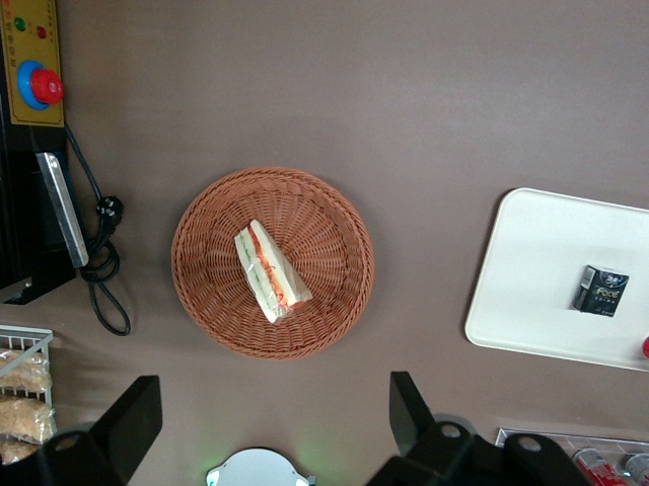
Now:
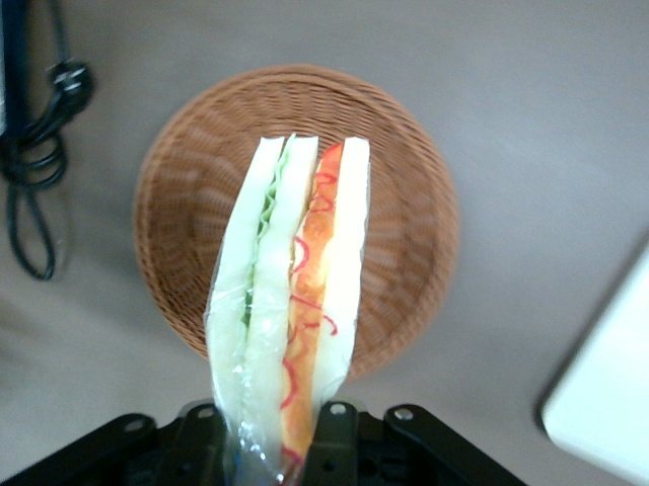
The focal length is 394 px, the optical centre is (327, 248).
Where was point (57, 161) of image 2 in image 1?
[113, 260]
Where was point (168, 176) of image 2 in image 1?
[187, 252]
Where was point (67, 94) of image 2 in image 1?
[108, 217]
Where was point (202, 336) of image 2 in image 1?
[237, 342]
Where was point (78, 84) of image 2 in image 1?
[115, 211]
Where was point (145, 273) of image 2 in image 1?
[191, 314]
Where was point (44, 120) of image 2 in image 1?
[98, 238]
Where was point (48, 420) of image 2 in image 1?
hidden
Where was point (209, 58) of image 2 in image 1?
[189, 169]
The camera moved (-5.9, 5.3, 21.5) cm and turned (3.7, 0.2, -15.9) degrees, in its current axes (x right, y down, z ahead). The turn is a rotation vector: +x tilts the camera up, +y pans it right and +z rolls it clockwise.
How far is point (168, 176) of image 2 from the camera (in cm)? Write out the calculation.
Match in image 1: (187, 252)
Lens distortion: small
Without the rotation = (187, 252) rotated by (-3.7, -0.2, 15.9) degrees = (186, 238)
Parallax in y = 238 - 176 = 62 px
Pixels from centre = 238 - 248 = -10 px
Depth = (focal length × move down - pixels from centre × move ahead) / parallax = (394 × 5.3 - (-10) × 21.5) / 62 = (2088.2 - (-215)) / 62 = 2303.2 / 62 = 37.1 cm
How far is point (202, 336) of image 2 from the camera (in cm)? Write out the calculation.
Match in image 1: (237, 342)
Lens distortion: small
Without the rotation = (237, 342) rotated by (-3.7, -0.2, 15.9) degrees = (208, 340)
Parallax in x = 208 - 202 = 6 px, too small to triangulate
Estimated depth ≈ 38.3 cm
